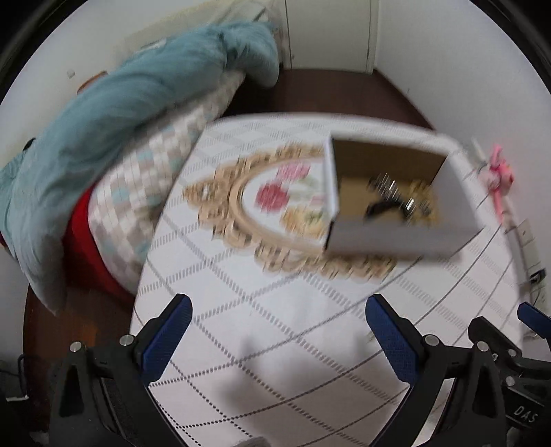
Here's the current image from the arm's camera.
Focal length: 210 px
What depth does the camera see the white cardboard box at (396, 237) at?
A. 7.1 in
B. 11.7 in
A. 7.1 in
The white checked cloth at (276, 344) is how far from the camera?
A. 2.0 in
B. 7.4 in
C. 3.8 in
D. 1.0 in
B. 7.4 in
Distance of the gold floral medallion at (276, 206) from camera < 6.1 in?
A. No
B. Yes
A. No
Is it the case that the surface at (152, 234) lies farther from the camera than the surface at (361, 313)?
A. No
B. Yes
B. Yes
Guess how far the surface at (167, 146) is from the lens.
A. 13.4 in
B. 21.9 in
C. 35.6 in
A. 13.4 in
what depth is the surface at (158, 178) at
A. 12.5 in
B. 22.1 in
A. 12.5 in
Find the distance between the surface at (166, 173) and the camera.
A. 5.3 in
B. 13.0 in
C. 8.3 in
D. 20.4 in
B. 13.0 in
